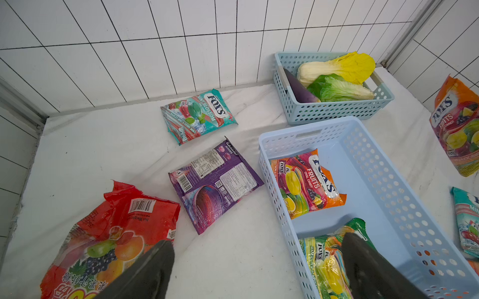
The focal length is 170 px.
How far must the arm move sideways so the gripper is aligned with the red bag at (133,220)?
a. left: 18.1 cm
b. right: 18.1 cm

a.

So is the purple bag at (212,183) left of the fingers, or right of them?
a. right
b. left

b.

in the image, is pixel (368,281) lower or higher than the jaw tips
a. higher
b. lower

b.

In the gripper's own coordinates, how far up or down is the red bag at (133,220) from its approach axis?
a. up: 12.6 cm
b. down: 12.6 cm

b.

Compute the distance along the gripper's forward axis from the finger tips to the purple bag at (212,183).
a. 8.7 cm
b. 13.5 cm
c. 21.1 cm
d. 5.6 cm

c.

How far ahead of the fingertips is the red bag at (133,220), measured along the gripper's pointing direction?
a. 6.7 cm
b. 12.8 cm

b.

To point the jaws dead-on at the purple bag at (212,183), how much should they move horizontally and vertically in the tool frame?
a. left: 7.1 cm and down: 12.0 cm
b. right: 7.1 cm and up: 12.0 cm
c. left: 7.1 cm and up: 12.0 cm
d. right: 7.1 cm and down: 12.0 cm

a.

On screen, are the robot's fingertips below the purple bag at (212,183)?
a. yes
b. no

a.

